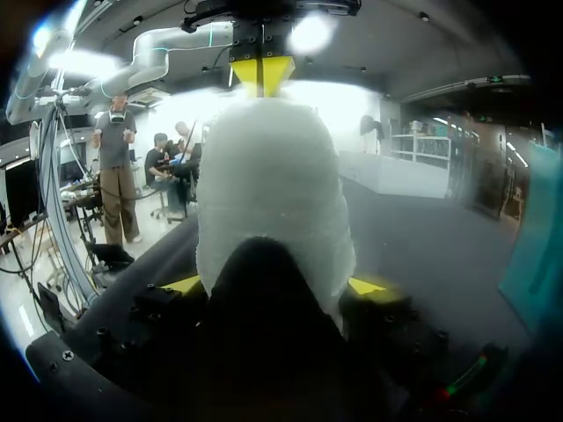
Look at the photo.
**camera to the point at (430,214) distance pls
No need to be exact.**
286 millimeters

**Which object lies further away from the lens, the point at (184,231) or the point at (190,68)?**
the point at (190,68)

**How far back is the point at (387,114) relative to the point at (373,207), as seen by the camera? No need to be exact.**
3513 millimeters

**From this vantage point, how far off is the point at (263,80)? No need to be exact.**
102 millimeters

